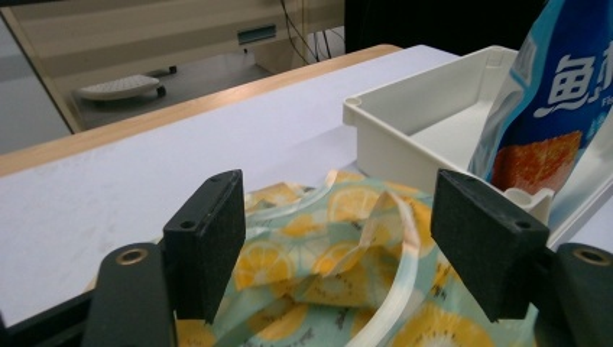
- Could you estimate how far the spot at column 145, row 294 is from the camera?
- about 0.056 m
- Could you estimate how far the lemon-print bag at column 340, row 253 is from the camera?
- about 0.206 m
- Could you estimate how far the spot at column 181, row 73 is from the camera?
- about 2.100 m
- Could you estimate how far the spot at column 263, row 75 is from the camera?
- about 2.061 m
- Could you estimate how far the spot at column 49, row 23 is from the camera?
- about 1.085 m
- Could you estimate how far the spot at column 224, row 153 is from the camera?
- about 0.388 m
